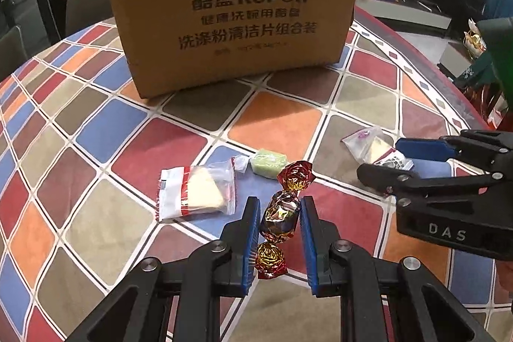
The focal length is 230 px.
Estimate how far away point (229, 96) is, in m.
0.217
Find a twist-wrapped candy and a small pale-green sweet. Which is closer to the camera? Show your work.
Twist-wrapped candy: at (281, 215), depth ≈ 10.6 cm
Small pale-green sweet: at (266, 163), depth ≈ 16.4 cm
Compare the depths: 10.6 < 16.4
Answer: twist-wrapped candy
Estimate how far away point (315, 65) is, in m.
0.252
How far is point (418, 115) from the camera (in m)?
0.232
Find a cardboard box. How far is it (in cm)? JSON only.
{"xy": [206, 7], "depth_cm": 15.4}
